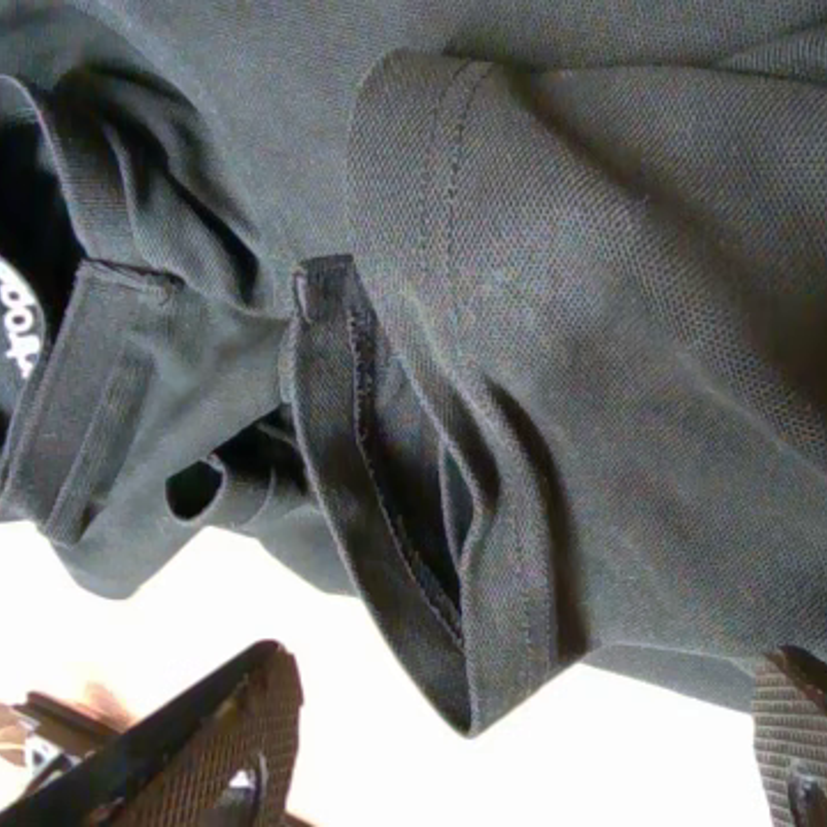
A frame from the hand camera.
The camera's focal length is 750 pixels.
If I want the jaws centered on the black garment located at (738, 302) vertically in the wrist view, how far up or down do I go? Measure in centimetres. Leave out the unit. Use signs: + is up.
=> +3.9
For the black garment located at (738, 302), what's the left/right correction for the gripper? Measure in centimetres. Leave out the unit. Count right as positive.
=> +3.3
